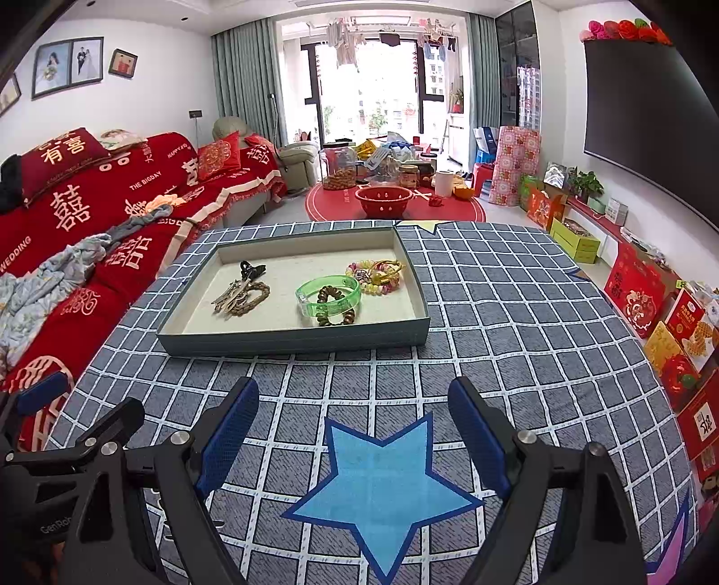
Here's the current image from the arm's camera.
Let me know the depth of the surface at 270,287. 353 mm.
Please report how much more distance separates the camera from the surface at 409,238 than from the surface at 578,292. The gap is 143 mm.
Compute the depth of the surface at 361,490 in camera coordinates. The depth is 161 mm.
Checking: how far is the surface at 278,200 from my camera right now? Roughly 2267 mm.
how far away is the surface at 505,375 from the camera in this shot 224 mm from the camera.
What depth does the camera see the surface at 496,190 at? The camera is 2118 mm from the surface at 496,190.
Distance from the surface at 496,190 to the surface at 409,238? Somewhere around 2280 mm.
